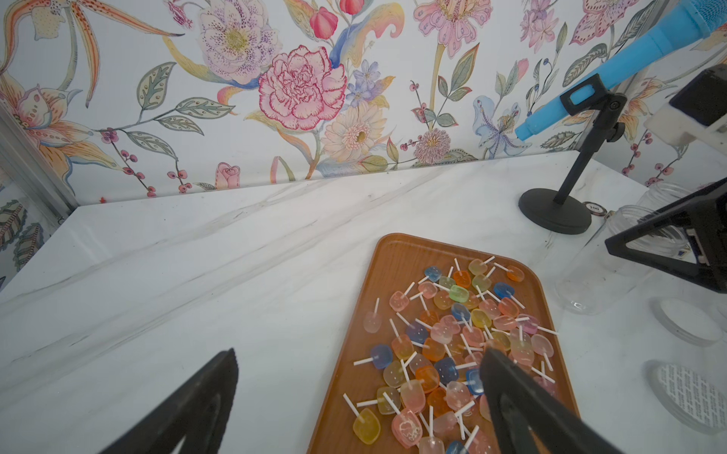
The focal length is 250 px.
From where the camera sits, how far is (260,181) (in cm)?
53.8

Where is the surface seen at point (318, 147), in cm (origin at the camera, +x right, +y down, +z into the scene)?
(-8.5, -14.3, 52.6)

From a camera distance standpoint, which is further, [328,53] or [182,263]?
[328,53]

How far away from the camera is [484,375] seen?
0.325 ft

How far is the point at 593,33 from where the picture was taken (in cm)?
55.1

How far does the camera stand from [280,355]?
0.892 feet

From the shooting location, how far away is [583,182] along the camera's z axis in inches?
21.58

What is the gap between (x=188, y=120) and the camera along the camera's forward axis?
0.442m

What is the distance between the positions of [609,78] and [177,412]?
529 millimetres

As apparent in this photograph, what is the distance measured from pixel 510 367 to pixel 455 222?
0.377 metres

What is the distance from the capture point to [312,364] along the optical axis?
0.266 m

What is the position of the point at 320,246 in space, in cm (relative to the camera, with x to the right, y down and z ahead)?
(-6.1, 3.6, 38.9)

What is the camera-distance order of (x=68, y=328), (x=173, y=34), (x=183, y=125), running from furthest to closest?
(x=183, y=125) > (x=173, y=34) > (x=68, y=328)

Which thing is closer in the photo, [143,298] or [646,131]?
[143,298]

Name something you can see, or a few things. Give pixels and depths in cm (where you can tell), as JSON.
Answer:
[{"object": "clear jar", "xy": [605, 268]}, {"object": "orange-brown tray", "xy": [397, 259], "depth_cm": 36.9}, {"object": "candies", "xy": [451, 346], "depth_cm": 27.6}]

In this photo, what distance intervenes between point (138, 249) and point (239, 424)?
29.6cm

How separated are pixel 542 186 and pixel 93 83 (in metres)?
0.811

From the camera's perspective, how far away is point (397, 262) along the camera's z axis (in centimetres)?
36.4
